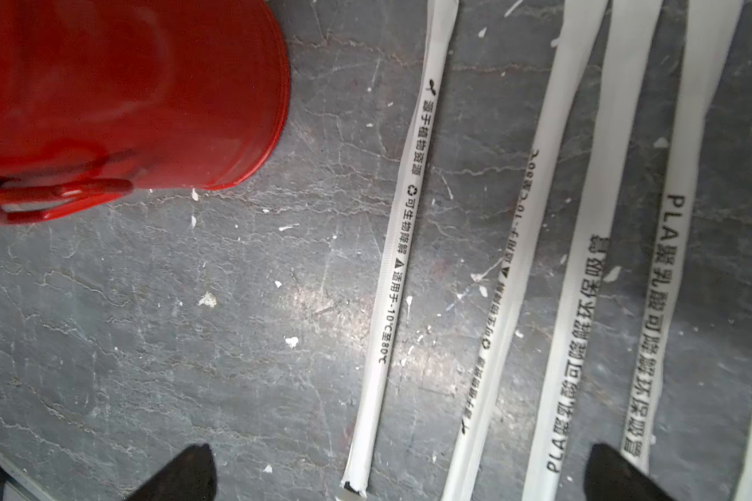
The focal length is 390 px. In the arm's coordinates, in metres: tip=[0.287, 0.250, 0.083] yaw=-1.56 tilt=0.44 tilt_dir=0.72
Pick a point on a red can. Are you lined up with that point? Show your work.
Red can: pixel (83, 60)
Where the gripper would land: (458, 349)
Error right in the image: about -0.080 m
Error up in the image: about 0.091 m
Image right, in the arm's axes = (cos(yaw), sin(yaw)) = (cos(-1.56), sin(-1.56)) = (0.011, -1.000)
Image up, in the arm's axes = (-sin(yaw), cos(yaw)) = (1.000, 0.011)
Move = error right * image right + error up * image up = -0.080 * (0.011, -1.000) + 0.091 * (1.000, 0.011) = (0.090, 0.081) m
Target = tip + move = (0.287, 0.250) + (0.090, 0.081) = (0.377, 0.331) m
Length of the move = sqrt(0.090^2 + 0.081^2) = 0.121 m
Lined up (within 0.02 m)? 0.121 >= 0.02, so no
